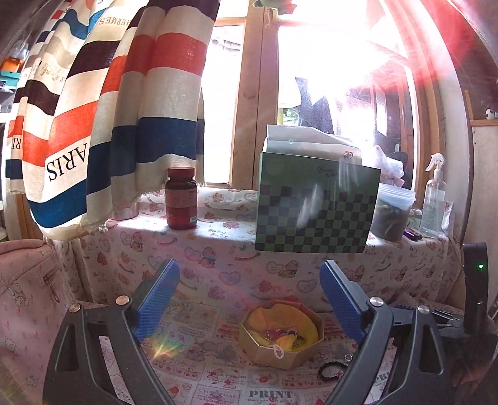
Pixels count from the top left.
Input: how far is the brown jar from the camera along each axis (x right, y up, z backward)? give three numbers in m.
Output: (-0.109, 0.033, -0.294)
